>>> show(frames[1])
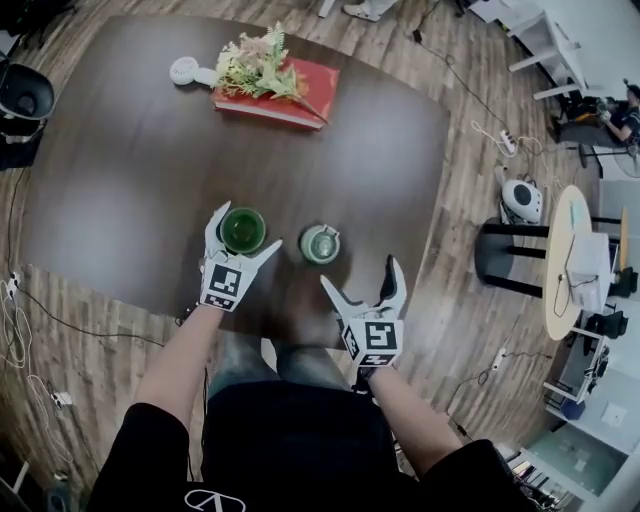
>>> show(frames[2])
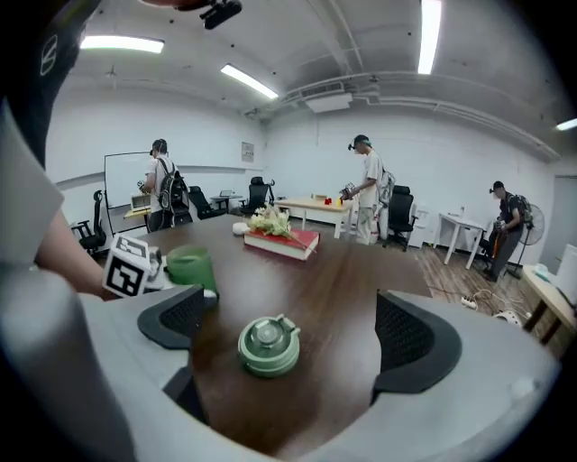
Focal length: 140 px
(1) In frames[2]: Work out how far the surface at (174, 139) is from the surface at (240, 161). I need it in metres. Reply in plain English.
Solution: Just about 1.81 m.
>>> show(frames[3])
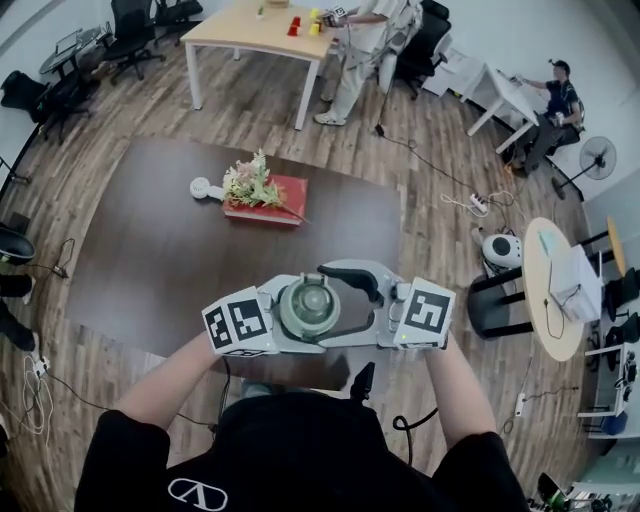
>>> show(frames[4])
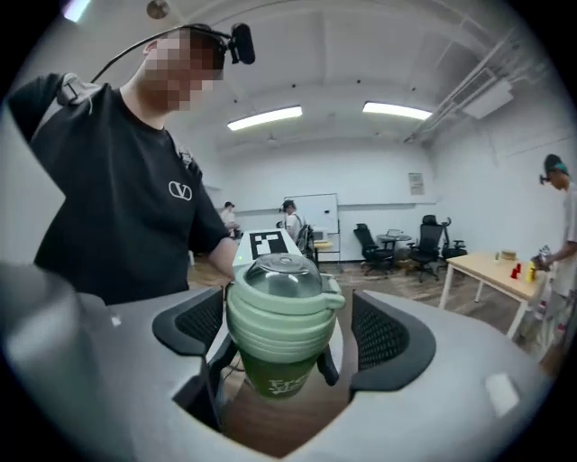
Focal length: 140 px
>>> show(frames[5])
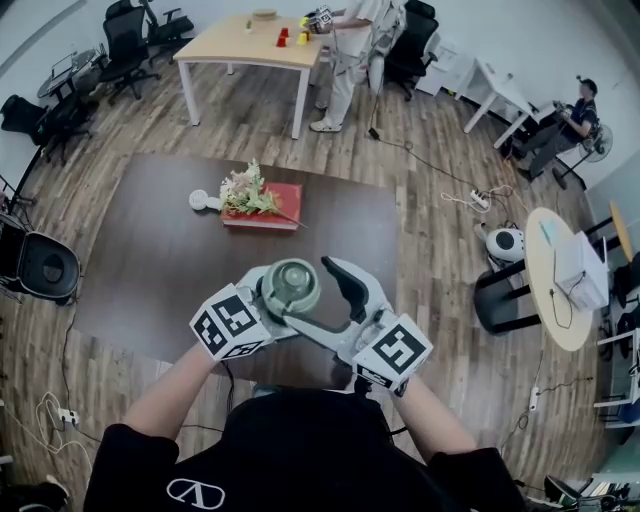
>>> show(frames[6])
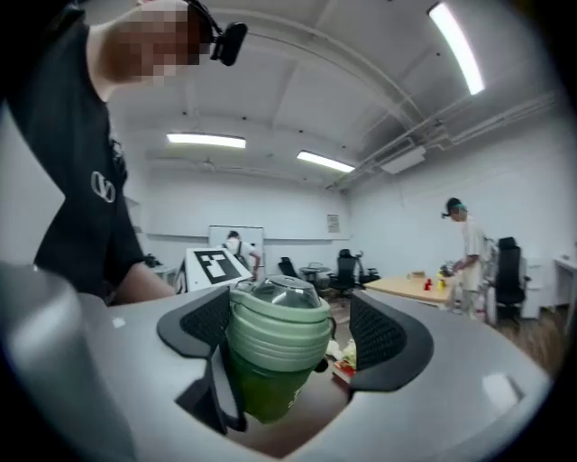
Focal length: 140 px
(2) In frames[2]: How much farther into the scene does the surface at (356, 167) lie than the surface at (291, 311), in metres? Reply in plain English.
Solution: I'd say 2.54 m.
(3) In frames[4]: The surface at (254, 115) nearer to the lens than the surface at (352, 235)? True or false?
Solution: true
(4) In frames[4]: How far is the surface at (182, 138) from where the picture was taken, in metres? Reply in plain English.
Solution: Roughly 2.37 m from the viewpoint.
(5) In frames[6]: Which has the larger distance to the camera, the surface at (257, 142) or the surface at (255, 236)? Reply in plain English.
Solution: I'd go with the surface at (255, 236).
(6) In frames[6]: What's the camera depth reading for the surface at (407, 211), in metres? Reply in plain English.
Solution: I'd estimate 2.50 m.
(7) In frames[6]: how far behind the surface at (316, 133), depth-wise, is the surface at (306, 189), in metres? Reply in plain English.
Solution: Around 1.50 m deeper.
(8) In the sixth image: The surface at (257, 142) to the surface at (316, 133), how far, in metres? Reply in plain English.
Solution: Close to 1.26 m.
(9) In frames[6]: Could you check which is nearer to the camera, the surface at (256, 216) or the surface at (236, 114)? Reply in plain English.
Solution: The surface at (236, 114) is nearer.
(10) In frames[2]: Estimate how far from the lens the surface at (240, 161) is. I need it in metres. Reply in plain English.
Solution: Approximately 3.55 m.
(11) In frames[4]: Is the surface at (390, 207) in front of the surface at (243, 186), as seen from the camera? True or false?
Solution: true
